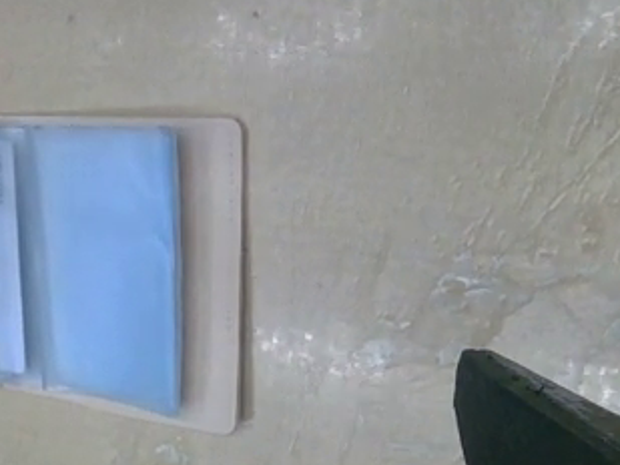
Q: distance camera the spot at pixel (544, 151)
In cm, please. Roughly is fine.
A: Approximately 25 centimetres
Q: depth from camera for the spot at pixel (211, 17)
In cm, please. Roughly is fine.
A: Approximately 28 centimetres
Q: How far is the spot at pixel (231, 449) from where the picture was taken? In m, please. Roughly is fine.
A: Approximately 0.30 metres
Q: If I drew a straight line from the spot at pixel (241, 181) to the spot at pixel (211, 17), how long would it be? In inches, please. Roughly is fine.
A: Approximately 2 inches
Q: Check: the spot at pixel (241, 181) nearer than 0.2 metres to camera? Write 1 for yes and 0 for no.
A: 0
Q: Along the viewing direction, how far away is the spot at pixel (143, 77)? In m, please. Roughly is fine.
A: Approximately 0.29 metres
